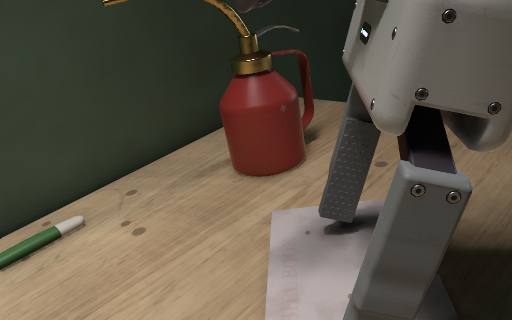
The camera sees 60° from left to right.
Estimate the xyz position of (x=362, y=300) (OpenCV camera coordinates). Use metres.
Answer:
(0.040, 0.053, 0.166)

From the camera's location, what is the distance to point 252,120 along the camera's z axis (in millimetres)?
400

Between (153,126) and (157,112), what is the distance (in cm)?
1.7

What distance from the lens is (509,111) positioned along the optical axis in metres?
0.142

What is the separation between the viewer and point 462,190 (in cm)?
14.4

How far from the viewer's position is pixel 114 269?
1.087 ft

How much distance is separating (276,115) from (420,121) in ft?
0.785

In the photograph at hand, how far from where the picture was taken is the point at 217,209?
386 millimetres

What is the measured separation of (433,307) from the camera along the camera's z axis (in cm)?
22.6

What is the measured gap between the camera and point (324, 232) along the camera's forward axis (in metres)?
0.301

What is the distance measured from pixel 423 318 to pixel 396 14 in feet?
0.502

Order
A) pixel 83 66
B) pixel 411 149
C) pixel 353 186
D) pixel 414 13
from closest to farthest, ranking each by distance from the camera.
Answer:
pixel 414 13 → pixel 411 149 → pixel 353 186 → pixel 83 66

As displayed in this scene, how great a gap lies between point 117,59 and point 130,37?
1.11 inches

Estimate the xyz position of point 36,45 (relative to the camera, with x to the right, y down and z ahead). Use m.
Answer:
(-0.202, -0.105, 0.404)

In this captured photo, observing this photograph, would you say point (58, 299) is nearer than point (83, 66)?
Yes

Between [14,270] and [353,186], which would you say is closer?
[353,186]

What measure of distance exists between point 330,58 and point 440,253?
1.997 ft

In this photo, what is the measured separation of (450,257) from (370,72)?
17.0 centimetres

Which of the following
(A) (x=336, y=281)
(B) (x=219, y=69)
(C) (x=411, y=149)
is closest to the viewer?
(C) (x=411, y=149)

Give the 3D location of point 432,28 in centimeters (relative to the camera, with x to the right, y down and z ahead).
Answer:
(5.4, -4.0, 13.3)

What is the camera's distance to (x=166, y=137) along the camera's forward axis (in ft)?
1.721

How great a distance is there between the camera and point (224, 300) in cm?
28.1
